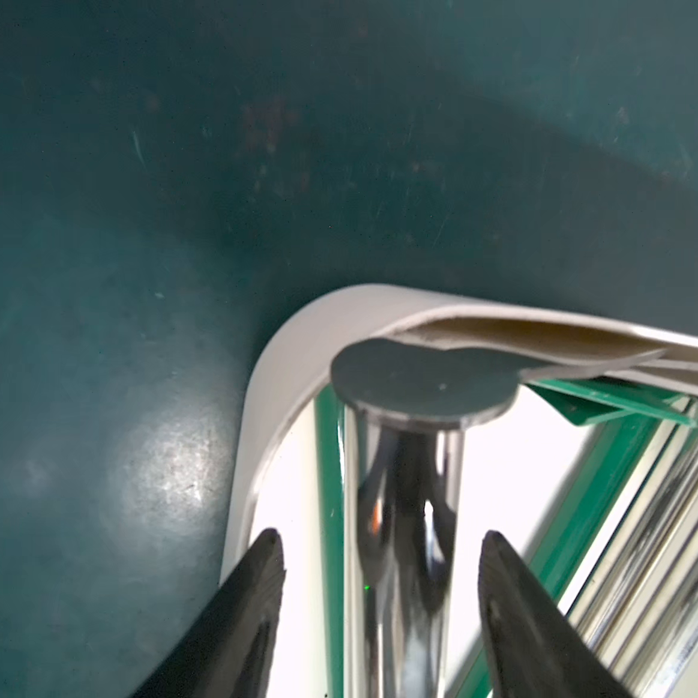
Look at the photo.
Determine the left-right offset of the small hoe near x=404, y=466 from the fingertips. Right 4 millimetres
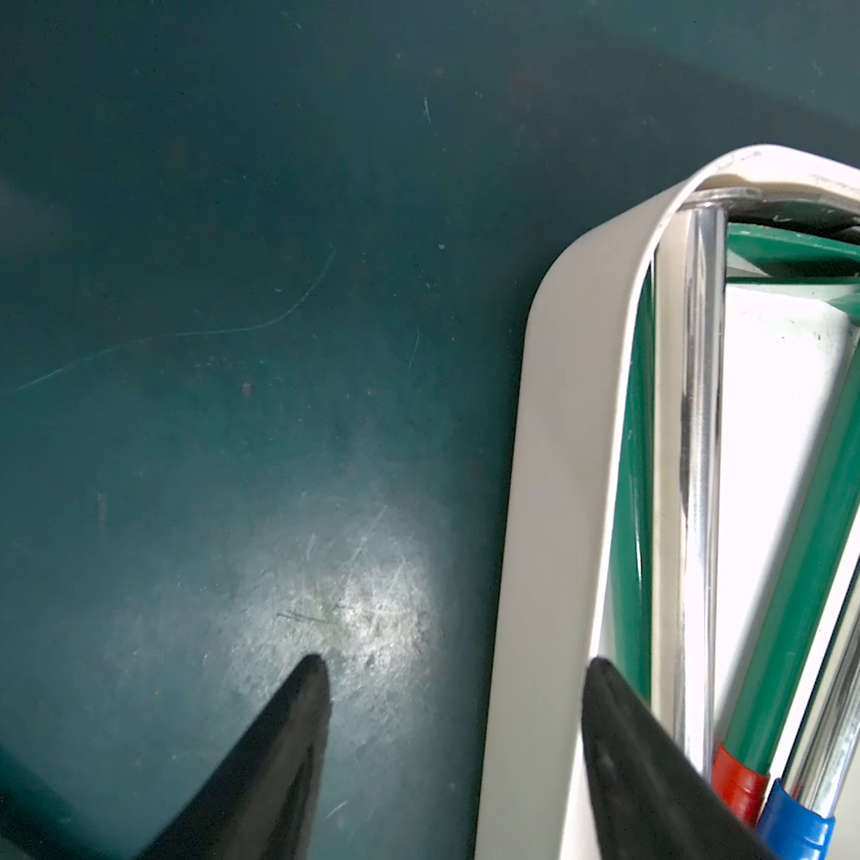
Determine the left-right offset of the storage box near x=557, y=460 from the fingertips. Right 33 millimetres
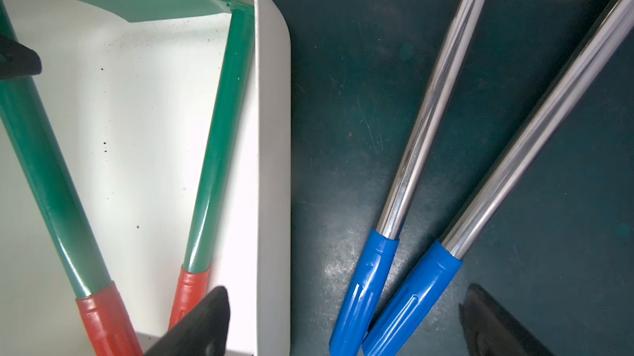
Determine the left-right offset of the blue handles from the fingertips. Right 22 millimetres
